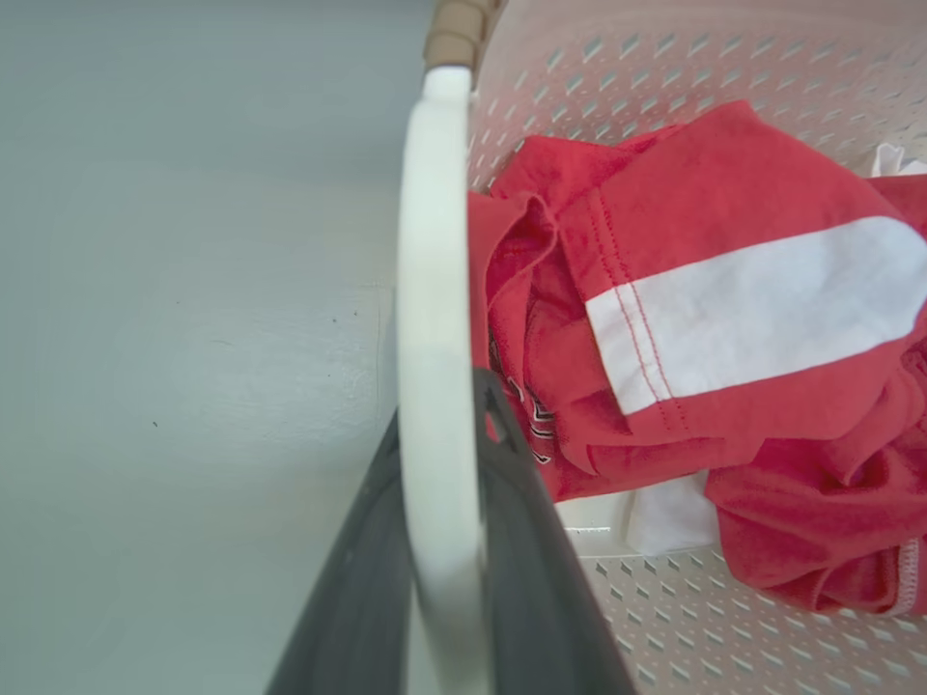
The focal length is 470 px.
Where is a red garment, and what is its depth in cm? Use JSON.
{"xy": [883, 476], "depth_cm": 15.9}
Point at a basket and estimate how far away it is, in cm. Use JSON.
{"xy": [925, 75], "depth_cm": 16.4}
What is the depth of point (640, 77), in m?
0.17
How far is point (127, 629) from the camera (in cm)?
22.5
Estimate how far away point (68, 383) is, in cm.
22.5
